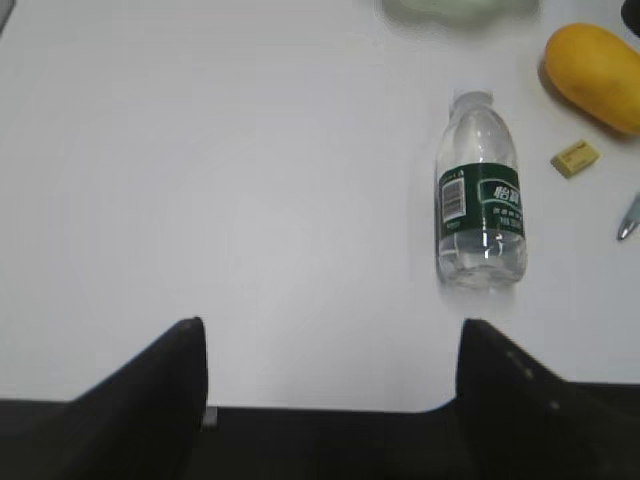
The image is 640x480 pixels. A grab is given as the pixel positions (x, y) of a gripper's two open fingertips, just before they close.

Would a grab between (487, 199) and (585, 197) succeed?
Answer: No

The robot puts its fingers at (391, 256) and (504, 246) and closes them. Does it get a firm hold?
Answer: No

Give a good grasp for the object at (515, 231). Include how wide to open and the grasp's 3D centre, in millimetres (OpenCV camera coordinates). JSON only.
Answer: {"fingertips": [[423, 178], [522, 183]], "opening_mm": 78, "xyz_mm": [120, -33, 388]}

